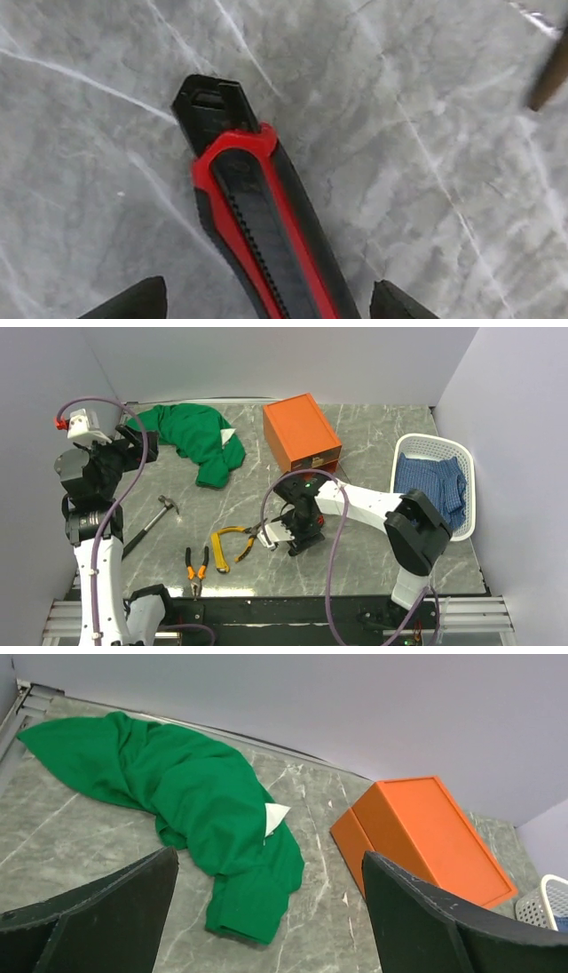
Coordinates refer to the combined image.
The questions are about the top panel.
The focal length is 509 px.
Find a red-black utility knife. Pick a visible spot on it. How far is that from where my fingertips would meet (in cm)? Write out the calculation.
Where the fingertips would meet: at (264, 289), depth ≈ 14.9 cm
Red-black utility knife: at (280, 260), depth ≈ 16.1 cm
Forward = object depth - fingertip depth = 16.1 - 14.9 = 1.2 cm
Right of the fingertips ≈ 0.4 cm
Down from the fingertips ≈ -0.8 cm
Distance = √(forward² + right² + down²) = √(1.2² + 0.4² + (-0.8)²) = 1.5 cm
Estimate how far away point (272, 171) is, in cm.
14.4
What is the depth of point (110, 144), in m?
0.156
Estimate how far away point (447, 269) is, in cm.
18.5
